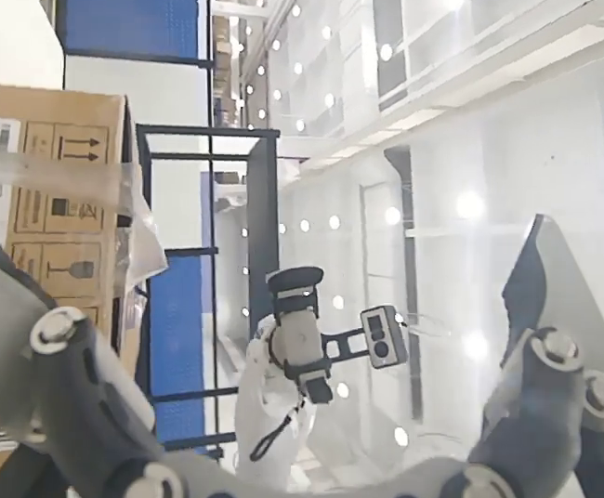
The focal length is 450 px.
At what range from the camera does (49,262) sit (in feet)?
0.870

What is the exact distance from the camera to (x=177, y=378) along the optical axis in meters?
3.364

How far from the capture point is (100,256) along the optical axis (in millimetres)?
275

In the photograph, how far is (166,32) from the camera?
10.599 feet

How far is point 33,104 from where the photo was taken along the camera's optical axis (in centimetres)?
27.4

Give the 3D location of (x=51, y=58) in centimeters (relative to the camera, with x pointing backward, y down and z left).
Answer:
(-74.7, -33.2, 43.9)

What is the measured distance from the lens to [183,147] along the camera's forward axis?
3.293 m

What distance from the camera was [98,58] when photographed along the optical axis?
311.3cm

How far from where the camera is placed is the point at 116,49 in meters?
3.145

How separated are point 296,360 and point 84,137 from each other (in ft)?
0.977

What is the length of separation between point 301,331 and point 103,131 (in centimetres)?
28.8

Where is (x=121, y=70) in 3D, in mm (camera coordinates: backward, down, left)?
(-3160, -1308, 1330)

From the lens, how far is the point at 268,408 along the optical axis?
0.604 m

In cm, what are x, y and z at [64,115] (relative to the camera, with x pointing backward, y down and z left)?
(-27.8, -8.5, 15.2)
